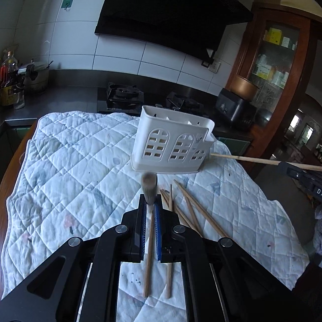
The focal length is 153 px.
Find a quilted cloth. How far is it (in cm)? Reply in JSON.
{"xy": [70, 173], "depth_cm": 30.4}
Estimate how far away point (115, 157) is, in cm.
38.1
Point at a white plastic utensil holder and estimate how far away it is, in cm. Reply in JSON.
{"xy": [171, 143], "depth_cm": 32.8}
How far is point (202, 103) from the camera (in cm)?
125.3
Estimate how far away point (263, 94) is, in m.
0.928
